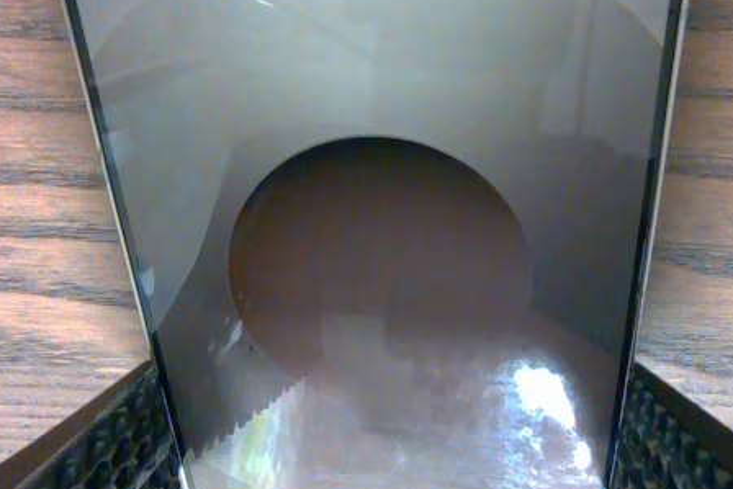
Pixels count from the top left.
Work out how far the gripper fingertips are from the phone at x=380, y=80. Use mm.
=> About 56 mm.
